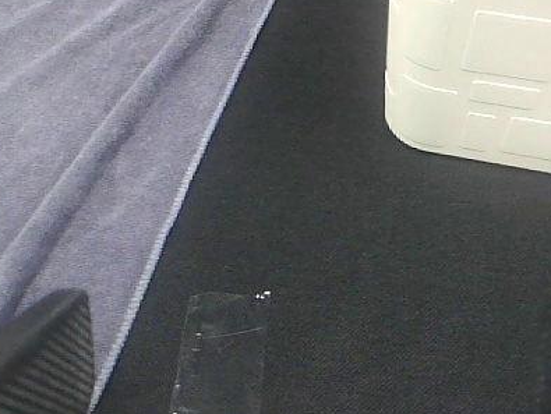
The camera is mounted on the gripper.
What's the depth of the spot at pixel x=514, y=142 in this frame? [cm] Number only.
41.5

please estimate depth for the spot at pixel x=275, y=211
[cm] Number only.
42.1

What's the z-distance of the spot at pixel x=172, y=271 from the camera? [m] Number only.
0.399

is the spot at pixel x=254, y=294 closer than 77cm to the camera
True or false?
True.

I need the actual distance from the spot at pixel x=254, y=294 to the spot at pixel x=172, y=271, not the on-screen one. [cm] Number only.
4.9

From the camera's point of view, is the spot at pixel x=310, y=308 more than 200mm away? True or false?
True.

